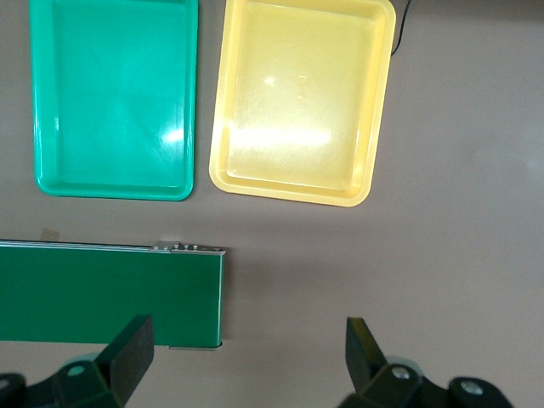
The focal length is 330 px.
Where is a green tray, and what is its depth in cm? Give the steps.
Pixel: (114, 61)
Edges: (33, 100), (194, 100)
Span in pixels = 194 − 33 = 161 px
True span ≈ 25.1 cm
Depth = focal length × true span / span in pixels = 330 × 25.1 / 161 = 51.4 cm
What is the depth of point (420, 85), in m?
0.553
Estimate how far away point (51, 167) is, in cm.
53.8
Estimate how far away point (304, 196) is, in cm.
54.4
